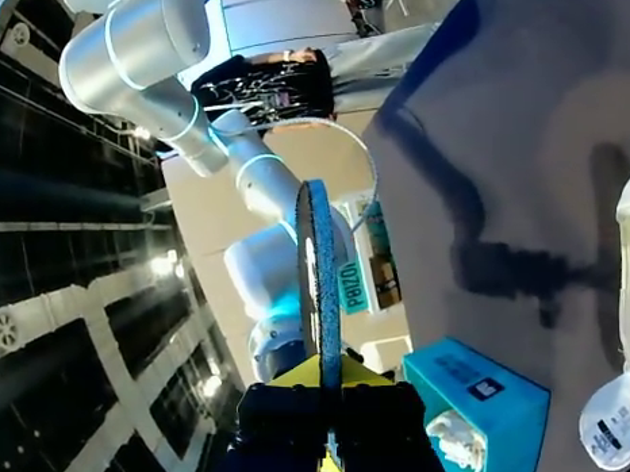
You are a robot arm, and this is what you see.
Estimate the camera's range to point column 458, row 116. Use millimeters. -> 422 mm
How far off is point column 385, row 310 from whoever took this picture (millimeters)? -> 1723 mm
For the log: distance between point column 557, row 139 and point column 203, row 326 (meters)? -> 8.540 m
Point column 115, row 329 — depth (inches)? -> 180.3 in
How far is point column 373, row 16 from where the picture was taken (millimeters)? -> 1890 mm
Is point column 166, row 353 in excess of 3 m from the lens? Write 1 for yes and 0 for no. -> 1
